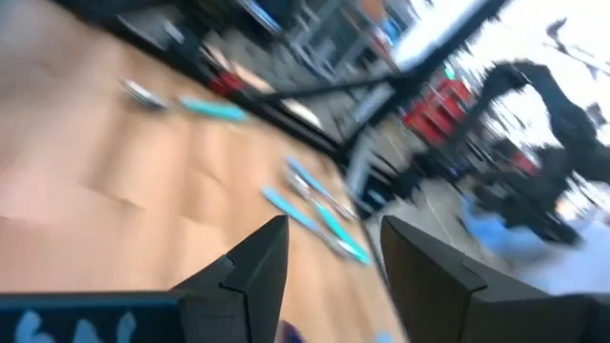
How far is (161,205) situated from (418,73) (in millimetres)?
495

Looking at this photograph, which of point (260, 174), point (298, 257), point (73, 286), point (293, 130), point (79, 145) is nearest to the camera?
point (73, 286)

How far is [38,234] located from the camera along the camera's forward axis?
209mm

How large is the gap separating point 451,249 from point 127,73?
0.428 m

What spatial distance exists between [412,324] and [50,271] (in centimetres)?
23.1

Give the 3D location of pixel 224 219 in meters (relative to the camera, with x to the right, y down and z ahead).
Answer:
(-0.090, 0.049, 0.336)

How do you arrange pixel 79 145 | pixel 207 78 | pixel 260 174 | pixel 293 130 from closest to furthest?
pixel 79 145
pixel 260 174
pixel 207 78
pixel 293 130

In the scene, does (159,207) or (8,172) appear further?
(159,207)

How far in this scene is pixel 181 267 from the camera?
26.5cm

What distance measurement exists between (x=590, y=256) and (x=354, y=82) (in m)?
2.256

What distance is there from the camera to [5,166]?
0.222m

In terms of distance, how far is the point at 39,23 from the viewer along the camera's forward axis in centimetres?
33.9

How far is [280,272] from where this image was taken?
0.287ft

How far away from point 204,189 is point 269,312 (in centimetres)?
28.9

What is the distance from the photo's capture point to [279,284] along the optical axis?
8.7 centimetres

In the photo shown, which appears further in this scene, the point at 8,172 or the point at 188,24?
the point at 188,24

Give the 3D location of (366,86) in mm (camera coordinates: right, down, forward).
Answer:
(110, -165, 574)

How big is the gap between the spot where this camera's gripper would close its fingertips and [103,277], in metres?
0.198

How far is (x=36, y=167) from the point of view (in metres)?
0.236

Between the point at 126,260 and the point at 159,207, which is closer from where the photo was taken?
the point at 126,260

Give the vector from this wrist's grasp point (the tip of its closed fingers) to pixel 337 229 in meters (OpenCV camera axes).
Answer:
(0.037, 0.065, 0.370)

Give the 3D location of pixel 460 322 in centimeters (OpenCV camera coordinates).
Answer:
(3.0, 2.9, 6.0)

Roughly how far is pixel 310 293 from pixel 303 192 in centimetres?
16.9

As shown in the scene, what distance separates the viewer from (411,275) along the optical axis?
3.21 inches

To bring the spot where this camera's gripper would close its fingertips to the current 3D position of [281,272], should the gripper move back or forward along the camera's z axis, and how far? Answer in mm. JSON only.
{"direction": "back", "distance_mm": 20}

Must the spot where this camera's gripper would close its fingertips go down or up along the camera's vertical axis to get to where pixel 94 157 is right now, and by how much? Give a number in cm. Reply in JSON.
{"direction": "up", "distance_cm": 3.4}

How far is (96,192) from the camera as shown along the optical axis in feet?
0.842
